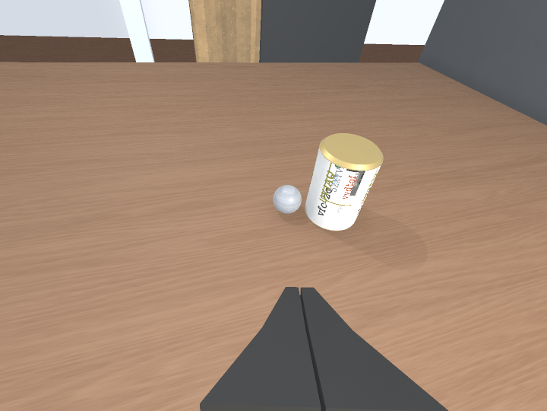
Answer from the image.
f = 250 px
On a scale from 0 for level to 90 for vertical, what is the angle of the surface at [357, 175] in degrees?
90

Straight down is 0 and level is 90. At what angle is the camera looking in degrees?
45

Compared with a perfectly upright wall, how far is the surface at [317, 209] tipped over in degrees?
0

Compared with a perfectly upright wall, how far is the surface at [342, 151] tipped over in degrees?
90

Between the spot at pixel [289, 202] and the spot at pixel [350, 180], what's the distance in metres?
0.088

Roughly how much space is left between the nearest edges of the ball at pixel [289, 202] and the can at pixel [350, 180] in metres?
0.008

